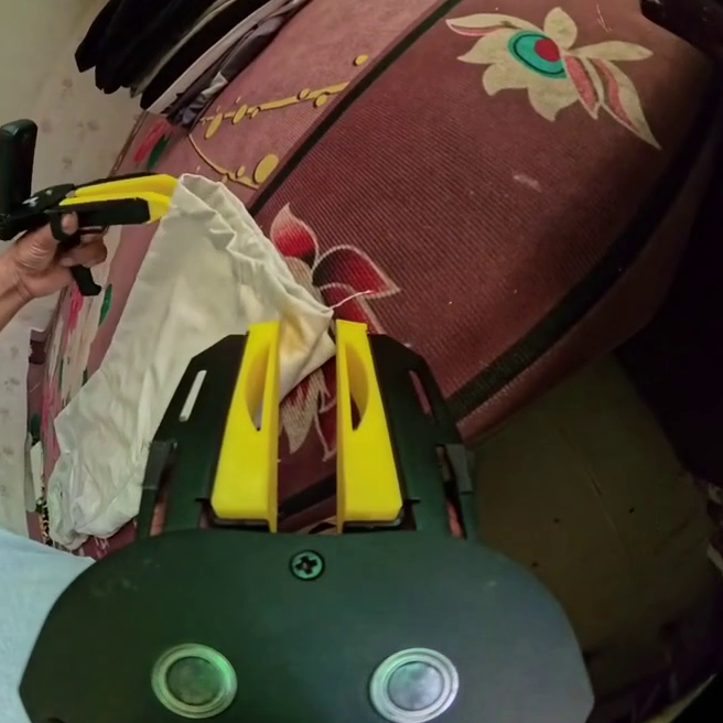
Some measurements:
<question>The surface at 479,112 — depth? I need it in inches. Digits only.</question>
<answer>7.6</answer>
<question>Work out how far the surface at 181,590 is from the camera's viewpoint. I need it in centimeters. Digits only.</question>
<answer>4.0</answer>
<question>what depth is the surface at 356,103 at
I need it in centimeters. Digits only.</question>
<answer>25.7</answer>
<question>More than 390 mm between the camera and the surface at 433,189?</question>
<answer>no</answer>
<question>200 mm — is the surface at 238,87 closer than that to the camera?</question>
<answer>no</answer>
